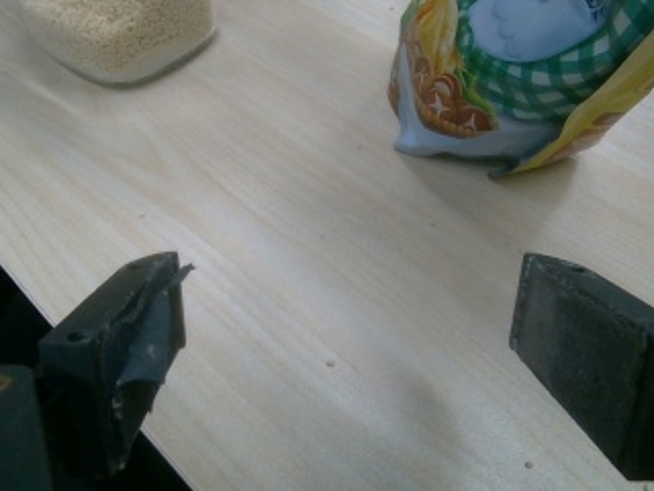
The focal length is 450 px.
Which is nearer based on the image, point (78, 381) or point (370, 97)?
point (78, 381)

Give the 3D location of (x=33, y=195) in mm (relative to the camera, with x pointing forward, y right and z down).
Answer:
(158, -108, -19)

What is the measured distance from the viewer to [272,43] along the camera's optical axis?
217 millimetres

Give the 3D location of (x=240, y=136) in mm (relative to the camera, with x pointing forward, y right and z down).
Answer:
(181, -36, -45)

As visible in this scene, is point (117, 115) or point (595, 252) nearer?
point (595, 252)

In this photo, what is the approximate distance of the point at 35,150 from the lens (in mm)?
171

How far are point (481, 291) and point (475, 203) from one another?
0.122ft

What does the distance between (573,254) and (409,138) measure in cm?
7.1

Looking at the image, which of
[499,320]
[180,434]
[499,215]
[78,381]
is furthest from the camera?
[499,215]

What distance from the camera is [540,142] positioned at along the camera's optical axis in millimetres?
142

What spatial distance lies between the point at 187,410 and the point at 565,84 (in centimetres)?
13.4

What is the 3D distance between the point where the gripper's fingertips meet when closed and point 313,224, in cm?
4.9

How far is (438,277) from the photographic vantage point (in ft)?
0.49

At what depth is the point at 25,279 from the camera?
139 mm

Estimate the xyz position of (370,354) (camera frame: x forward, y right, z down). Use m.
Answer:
(0.133, 0.013, 0.033)

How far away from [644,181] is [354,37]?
0.14 meters

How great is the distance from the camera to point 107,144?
0.17 m

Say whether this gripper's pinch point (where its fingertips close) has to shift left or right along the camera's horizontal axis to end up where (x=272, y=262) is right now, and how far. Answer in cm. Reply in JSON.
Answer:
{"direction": "left", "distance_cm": 2.2}

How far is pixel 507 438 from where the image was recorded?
0.12 metres

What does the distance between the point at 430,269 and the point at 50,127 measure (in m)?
0.16

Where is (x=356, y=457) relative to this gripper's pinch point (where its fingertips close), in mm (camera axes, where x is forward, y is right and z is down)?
(5, 4, 49)

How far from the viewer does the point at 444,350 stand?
0.445 ft

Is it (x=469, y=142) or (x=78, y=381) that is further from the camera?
(x=469, y=142)

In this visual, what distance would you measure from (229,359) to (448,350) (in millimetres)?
65

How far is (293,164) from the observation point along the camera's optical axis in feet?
0.57

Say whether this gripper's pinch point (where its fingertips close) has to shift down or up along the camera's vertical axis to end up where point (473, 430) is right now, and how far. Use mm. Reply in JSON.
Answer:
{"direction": "down", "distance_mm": 44}

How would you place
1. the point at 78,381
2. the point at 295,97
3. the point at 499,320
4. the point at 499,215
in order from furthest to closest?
the point at 295,97 → the point at 499,215 → the point at 499,320 → the point at 78,381
